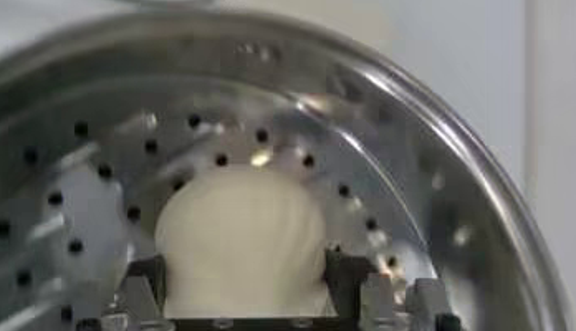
[request] Ranking the surface at (x=479, y=126) and the perforated tray at pixel (x=7, y=310) by distance from the camera, which comes out farther?
[reply] The surface at (x=479, y=126).
[request] Estimate the distance that separates the surface at (x=479, y=126) and the perforated tray at pixel (x=7, y=310).
[reply] 424 mm.
[request] Let me check the distance from the surface at (x=409, y=192) to the surface at (x=431, y=290).
[reply] 86 mm.
[request] Report the depth value at the surface at (x=182, y=219).
[reply] 226 mm.
[request] The surface at (x=490, y=101) — depth?
[reply] 524 mm.
